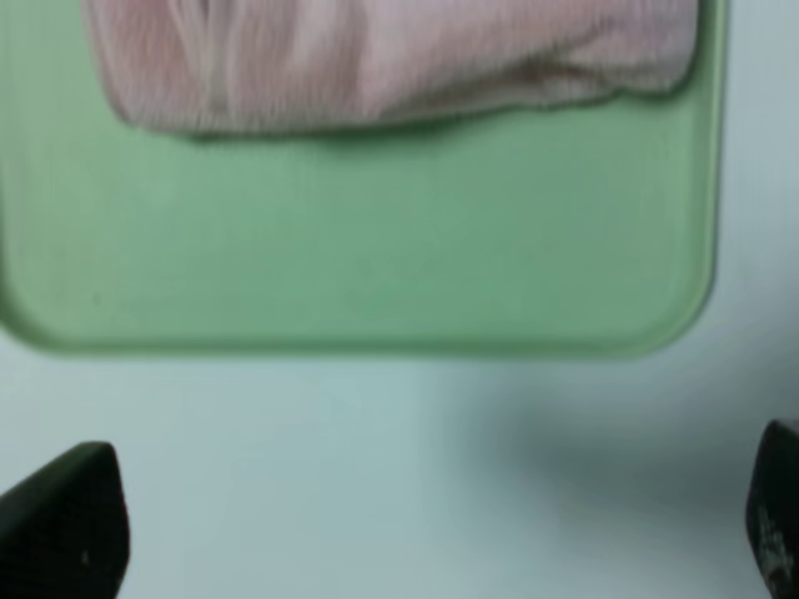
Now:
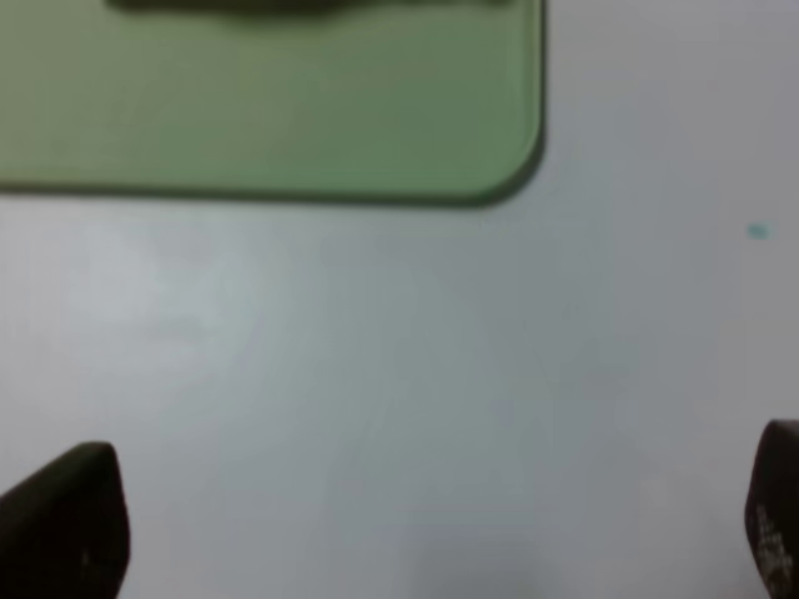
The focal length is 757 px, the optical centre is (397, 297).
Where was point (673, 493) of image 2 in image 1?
out of view
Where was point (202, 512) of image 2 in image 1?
out of view
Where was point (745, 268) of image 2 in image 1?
out of view
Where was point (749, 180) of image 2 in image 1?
out of view
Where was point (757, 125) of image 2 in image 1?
out of view
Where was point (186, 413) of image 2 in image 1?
out of view
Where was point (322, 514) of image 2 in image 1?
out of view
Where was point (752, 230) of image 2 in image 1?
out of view
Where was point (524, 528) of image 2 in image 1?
out of view
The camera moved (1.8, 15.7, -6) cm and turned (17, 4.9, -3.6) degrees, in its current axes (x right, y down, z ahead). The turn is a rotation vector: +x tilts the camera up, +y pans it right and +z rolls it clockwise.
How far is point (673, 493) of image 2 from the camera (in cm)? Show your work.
Same point in image 1: out of view, so can't triangulate
Depth ~ 27.2 cm
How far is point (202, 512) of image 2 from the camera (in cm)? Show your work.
Same point in image 1: out of view, so can't triangulate
Depth ~ 28.0 cm
